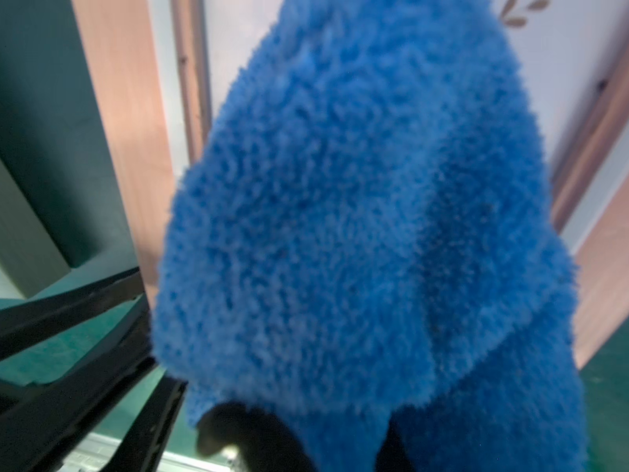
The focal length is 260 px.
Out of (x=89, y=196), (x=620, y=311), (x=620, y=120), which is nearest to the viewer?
(x=620, y=120)

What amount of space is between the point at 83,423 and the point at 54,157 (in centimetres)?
9.8

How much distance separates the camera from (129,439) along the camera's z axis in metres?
0.090

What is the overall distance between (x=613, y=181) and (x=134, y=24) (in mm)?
131

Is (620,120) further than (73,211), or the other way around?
(73,211)

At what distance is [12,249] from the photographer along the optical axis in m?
0.128

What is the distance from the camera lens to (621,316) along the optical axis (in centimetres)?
8.2

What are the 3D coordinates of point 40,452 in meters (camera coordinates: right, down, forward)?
(-0.065, 0.048, 0.065)

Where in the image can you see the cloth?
(357, 205)

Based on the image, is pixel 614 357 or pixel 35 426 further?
pixel 614 357

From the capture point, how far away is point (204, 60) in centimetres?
7.3

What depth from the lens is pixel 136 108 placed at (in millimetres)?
77

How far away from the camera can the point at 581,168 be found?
70mm

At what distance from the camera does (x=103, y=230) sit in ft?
0.422

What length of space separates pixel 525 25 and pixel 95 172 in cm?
15.2

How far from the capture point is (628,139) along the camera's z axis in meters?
0.064

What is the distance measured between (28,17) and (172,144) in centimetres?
6.5

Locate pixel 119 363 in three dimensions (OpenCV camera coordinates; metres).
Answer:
(-0.057, 0.035, 0.080)
